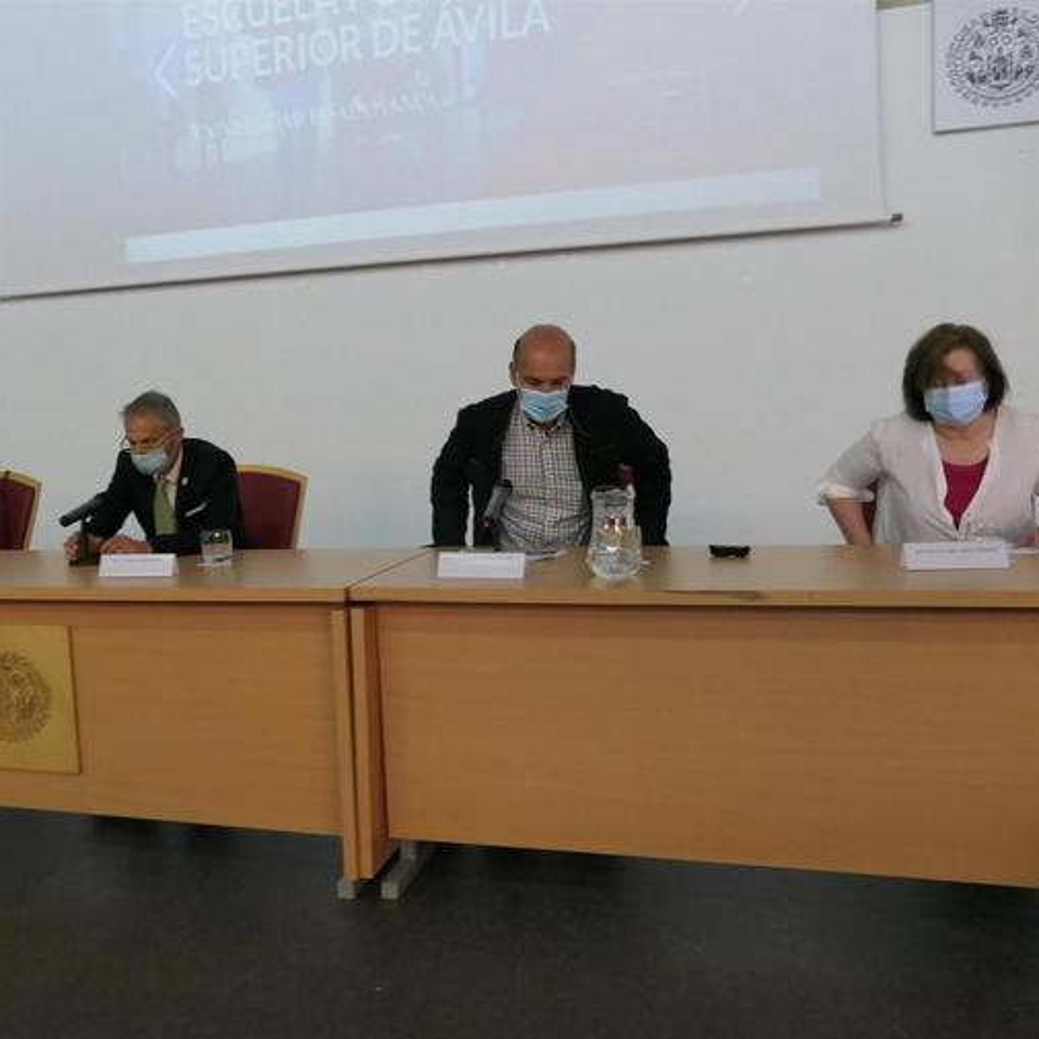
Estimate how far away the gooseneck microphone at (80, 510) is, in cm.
209.2
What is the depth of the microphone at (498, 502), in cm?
201.0
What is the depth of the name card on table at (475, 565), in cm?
174.1
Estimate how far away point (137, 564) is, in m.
1.964
